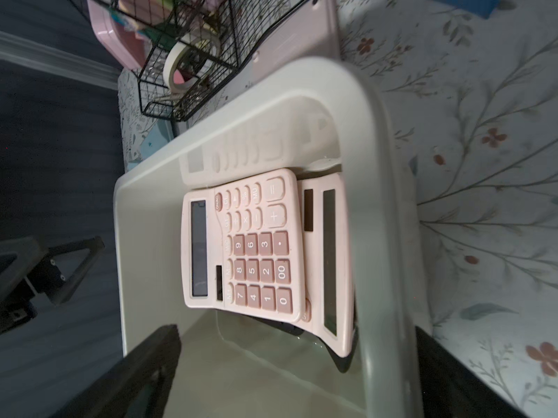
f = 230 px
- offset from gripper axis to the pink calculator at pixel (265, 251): left 2.2 centimetres; down 2.8 centimetres
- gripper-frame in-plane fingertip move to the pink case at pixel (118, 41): left 22.8 centimetres; up 13.0 centimetres
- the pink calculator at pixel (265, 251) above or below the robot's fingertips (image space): above
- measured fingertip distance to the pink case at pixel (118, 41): 39.7 centimetres
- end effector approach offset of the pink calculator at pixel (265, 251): 9.1 centimetres
